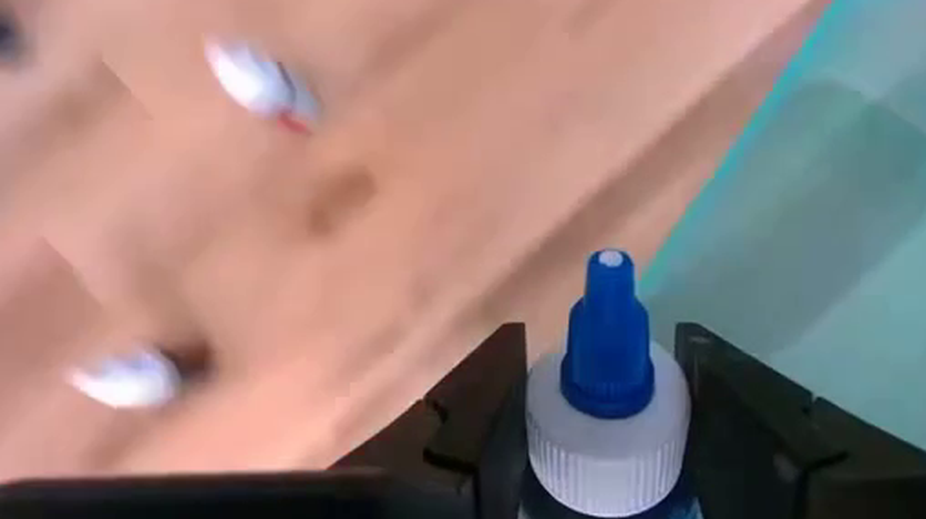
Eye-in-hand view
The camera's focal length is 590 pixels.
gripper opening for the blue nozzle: 12 millimetres.
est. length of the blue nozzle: 24 millimetres.
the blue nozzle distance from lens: 84 millimetres.
